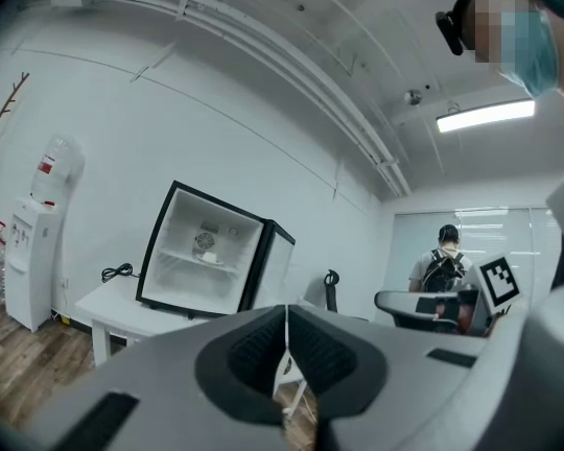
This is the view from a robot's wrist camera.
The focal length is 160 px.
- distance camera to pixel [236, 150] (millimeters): 1300
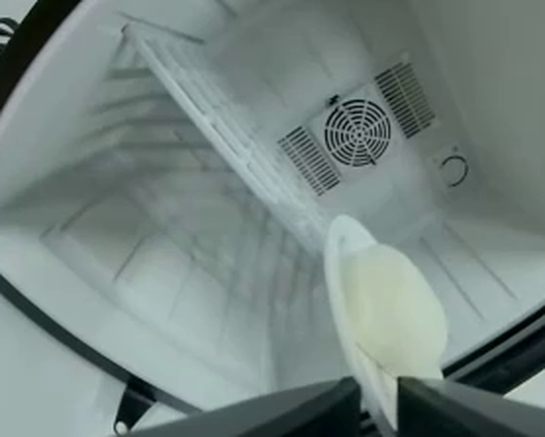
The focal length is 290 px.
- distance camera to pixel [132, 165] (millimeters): 363
